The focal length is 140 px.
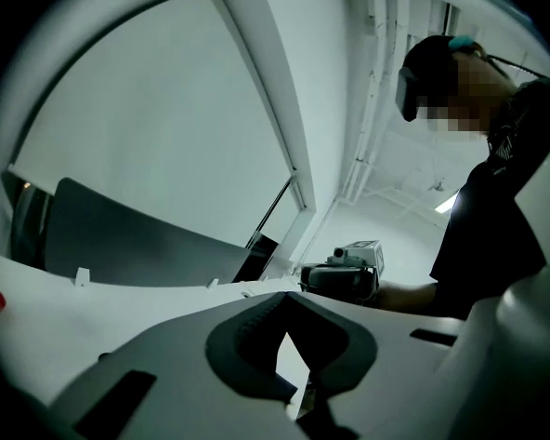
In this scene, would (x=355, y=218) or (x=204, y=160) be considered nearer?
(x=204, y=160)

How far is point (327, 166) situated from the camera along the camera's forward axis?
136.8 centimetres

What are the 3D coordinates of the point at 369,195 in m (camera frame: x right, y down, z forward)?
(2.045, -0.546, 2.686)

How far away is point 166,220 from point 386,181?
3.419 meters

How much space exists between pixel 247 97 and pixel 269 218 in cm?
91.8

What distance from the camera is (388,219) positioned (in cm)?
243.2

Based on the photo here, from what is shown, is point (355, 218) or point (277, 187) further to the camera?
point (355, 218)

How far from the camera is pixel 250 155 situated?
0.695 metres

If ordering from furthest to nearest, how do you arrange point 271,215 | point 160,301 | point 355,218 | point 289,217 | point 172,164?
point 355,218 > point 289,217 > point 271,215 > point 172,164 > point 160,301

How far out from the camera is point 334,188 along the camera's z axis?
87.44 inches

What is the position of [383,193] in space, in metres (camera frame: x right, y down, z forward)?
(2.267, -0.572, 2.485)

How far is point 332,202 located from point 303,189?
4.787 feet

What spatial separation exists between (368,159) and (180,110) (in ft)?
6.646

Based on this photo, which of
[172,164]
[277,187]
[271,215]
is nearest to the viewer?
[172,164]

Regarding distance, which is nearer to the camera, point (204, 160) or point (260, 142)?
point (204, 160)

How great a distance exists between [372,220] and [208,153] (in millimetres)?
3038

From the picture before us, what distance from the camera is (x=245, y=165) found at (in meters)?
0.703

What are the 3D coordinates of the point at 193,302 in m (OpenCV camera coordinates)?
(-0.305, 0.303, 0.436)

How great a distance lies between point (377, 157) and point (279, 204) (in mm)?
2182

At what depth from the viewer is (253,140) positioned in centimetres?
65.9

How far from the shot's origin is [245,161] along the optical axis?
0.688 m

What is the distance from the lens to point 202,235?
1.514 ft

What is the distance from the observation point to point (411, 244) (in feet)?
7.056
